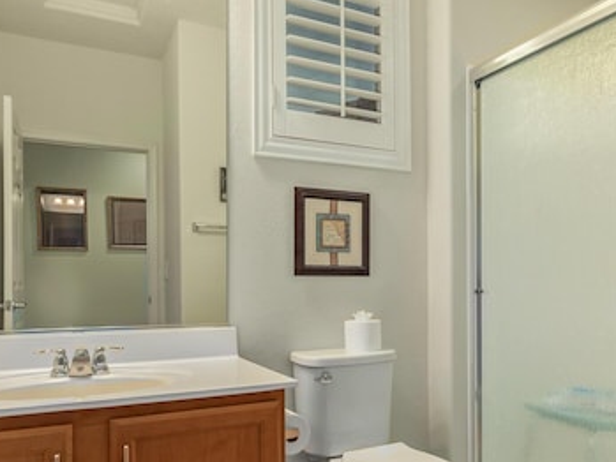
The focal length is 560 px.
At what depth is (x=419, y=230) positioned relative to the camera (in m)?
2.37

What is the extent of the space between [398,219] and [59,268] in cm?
128

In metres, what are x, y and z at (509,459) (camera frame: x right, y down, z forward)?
(0.79, 0.89, 2.08)

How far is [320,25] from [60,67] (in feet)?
3.04

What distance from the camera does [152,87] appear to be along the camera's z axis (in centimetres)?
197

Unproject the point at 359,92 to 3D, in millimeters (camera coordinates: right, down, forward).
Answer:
(206, -540, 2246)

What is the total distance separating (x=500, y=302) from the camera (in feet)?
7.12

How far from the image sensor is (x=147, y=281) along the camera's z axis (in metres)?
1.89

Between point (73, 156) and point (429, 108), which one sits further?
point (429, 108)

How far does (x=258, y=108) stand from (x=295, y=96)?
0.16 m

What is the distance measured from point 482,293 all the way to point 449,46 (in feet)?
3.33

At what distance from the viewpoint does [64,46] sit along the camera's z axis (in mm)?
1876

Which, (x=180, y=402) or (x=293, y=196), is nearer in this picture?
(x=180, y=402)

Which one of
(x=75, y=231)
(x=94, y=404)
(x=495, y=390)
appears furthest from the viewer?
(x=495, y=390)

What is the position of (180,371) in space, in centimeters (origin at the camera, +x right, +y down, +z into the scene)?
(-39, 43, 171)

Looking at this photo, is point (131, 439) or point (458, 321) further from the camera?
point (458, 321)

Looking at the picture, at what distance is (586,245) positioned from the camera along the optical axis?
1.84 meters

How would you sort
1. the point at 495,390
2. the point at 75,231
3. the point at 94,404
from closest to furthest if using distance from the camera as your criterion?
the point at 94,404 < the point at 75,231 < the point at 495,390

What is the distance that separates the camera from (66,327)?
178 cm

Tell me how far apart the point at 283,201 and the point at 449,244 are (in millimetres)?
700

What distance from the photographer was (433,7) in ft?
7.90

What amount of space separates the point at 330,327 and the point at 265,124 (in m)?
0.80

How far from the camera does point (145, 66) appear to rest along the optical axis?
1.97 m
